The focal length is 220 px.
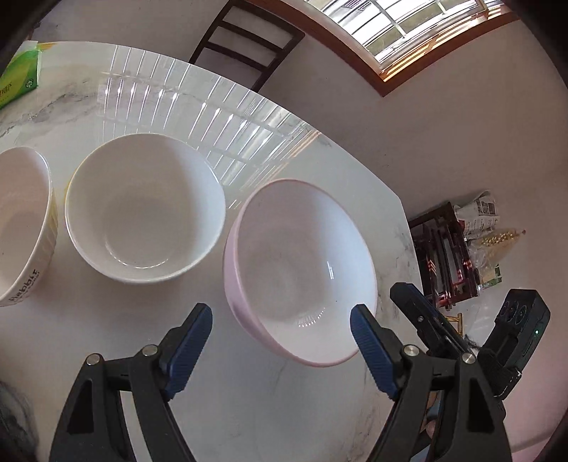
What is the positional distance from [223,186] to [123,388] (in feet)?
0.723

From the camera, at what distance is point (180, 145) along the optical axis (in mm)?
143

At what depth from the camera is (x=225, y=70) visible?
682 millimetres

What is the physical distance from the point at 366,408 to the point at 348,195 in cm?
38.6

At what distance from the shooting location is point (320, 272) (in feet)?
0.699

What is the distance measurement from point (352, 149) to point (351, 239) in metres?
1.168

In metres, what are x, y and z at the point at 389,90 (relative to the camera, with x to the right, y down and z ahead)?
(0.539, -0.758, 0.768)

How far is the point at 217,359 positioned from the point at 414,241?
2.233 metres

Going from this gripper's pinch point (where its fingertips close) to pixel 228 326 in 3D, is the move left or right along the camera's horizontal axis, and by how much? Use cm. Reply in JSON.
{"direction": "left", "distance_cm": 4.6}

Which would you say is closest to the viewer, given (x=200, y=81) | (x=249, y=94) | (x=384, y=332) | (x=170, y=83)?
(x=384, y=332)

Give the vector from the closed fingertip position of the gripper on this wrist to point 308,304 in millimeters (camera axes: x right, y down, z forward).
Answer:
(28, 21, 73)

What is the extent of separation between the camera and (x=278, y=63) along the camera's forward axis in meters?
0.662

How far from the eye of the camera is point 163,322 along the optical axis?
151 millimetres

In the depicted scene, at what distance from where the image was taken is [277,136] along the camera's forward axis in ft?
1.122

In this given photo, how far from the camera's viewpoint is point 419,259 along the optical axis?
1.792 m

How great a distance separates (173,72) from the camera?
251 mm

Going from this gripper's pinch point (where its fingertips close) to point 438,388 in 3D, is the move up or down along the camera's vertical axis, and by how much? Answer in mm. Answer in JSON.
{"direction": "down", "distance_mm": 22}

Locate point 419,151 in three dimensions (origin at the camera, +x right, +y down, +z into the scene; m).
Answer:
(0.920, -0.616, 1.125)

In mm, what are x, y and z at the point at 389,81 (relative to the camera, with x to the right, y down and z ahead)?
(523, -780, 719)

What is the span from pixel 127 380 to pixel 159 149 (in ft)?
0.493

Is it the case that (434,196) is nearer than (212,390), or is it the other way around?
(212,390)

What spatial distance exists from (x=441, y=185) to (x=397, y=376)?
196.7 cm

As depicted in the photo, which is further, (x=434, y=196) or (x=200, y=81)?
(x=434, y=196)

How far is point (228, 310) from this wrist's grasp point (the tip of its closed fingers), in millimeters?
79

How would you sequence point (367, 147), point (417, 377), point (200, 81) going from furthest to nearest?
1. point (367, 147)
2. point (200, 81)
3. point (417, 377)

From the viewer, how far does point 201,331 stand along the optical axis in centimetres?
9.2

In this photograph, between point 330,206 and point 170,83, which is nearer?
point 330,206
